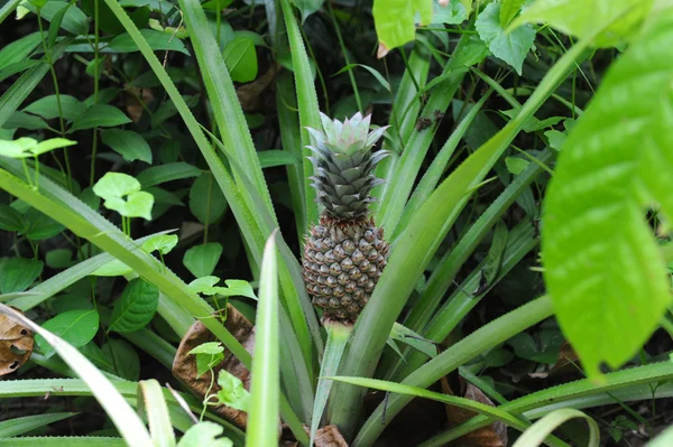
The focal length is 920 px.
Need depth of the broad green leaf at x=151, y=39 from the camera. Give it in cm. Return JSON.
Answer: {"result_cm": 121.0}
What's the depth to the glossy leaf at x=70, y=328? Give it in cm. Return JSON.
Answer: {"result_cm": 110.2}
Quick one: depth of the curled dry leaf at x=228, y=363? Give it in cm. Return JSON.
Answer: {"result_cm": 113.9}
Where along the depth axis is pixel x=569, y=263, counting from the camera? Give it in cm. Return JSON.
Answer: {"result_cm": 66.3}
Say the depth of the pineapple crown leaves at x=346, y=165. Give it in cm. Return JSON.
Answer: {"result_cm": 114.1}
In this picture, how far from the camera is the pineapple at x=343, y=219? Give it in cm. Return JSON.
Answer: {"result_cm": 116.1}
